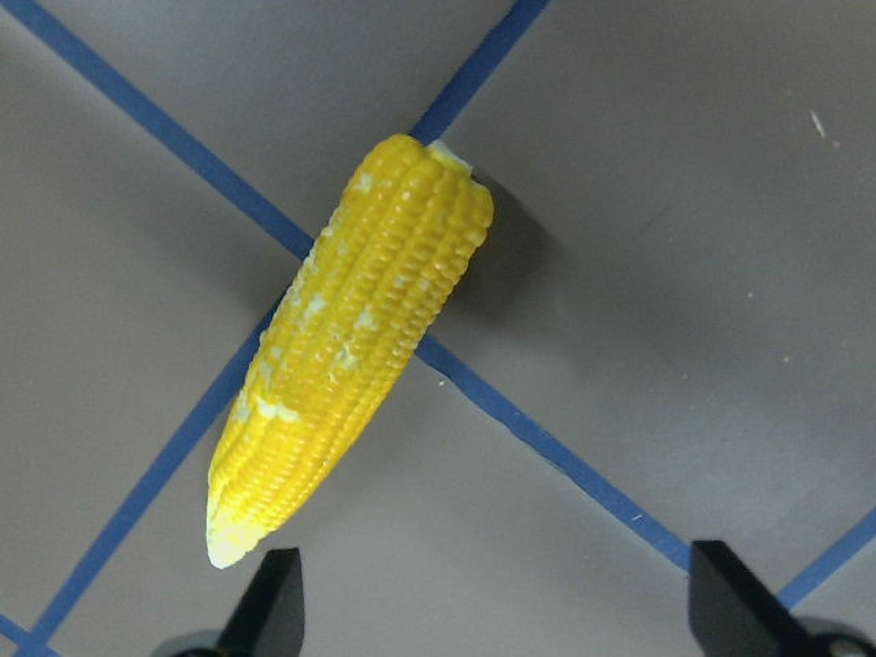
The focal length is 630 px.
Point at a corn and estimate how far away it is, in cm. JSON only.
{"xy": [349, 344], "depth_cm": 20.6}
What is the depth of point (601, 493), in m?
0.27
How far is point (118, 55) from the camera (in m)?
0.24
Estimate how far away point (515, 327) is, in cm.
25.2
